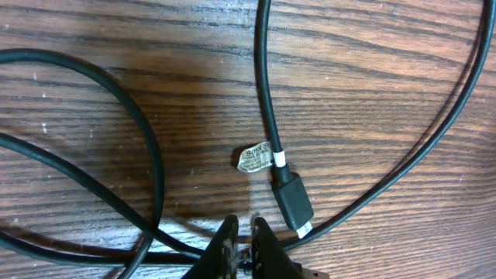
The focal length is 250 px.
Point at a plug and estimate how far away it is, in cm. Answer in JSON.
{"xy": [288, 188], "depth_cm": 9.8}
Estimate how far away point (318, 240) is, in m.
0.120
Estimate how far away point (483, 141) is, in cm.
13.0
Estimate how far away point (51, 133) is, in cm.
7.8
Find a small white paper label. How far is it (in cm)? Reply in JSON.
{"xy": [256, 158], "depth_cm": 9.5}
